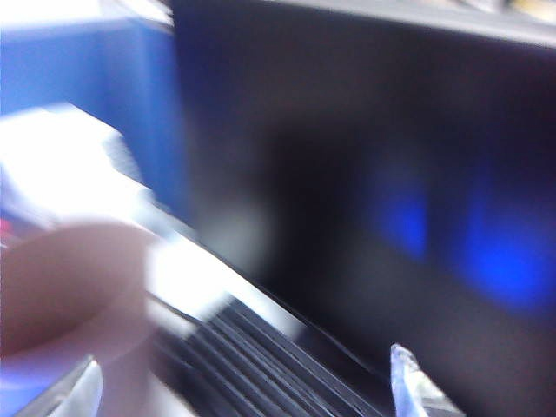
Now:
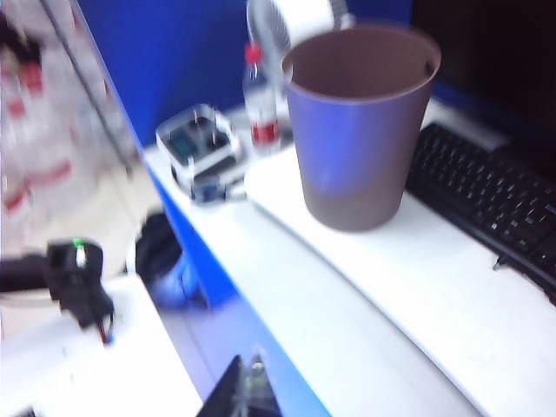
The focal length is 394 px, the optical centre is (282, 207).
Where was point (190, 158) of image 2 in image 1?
out of view
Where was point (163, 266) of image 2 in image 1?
out of view
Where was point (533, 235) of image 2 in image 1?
out of view
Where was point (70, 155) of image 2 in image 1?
out of view
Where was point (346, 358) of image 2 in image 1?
out of view
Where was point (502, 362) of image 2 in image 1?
out of view
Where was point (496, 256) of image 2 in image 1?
out of view
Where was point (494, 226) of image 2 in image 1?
out of view
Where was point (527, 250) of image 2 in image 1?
out of view
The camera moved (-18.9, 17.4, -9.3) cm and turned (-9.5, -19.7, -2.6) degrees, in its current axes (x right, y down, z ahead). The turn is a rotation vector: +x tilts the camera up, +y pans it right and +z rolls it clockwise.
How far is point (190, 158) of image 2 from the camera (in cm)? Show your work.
In image 1: out of view, so can't triangulate
Estimated depth ~ 81.8 cm
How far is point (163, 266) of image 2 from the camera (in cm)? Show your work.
In image 1: out of view, so can't triangulate
Estimated depth ~ 162.3 cm
